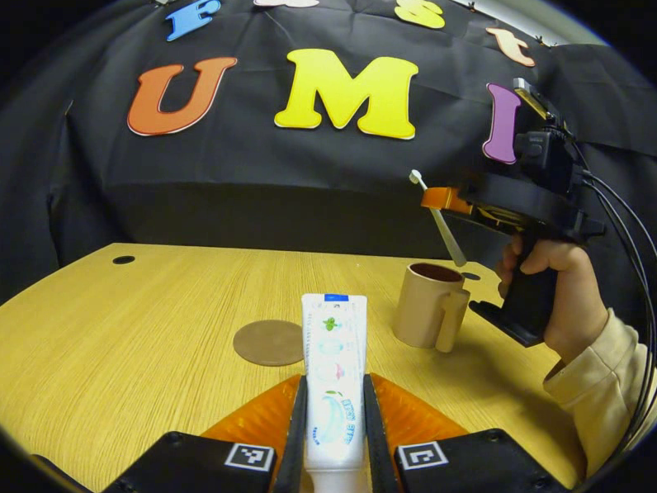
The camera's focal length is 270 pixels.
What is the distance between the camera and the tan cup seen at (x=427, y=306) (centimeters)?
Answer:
27 centimeters, roughly.
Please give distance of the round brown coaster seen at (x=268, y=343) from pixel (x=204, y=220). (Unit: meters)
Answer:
I'd say 0.43 meters.
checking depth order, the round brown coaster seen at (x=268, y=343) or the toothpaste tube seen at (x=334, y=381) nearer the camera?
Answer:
Closer: the toothpaste tube
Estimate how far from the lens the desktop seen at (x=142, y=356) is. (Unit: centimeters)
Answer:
20 centimeters, roughly.
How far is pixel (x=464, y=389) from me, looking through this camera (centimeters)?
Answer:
I'd estimate 20 centimeters.
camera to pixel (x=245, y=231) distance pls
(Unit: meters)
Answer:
0.60 meters or so.
